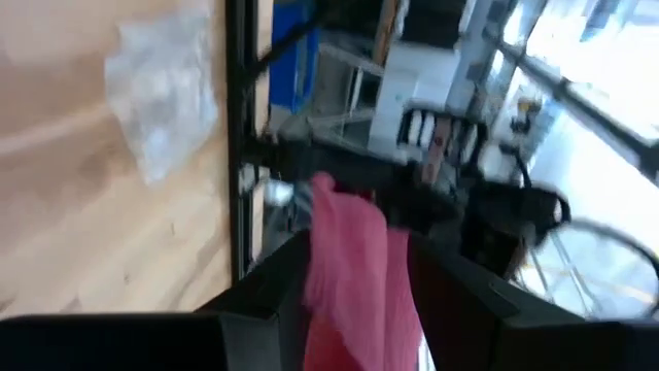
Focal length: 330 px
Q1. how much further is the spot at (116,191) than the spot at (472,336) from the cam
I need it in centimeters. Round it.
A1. Approx. 29 cm.

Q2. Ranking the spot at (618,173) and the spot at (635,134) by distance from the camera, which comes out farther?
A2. The spot at (618,173).

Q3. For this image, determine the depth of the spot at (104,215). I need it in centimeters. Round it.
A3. Approx. 35 cm.

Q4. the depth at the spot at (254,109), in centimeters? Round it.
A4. Approx. 61 cm.

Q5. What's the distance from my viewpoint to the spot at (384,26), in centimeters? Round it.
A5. Approx. 201 cm.

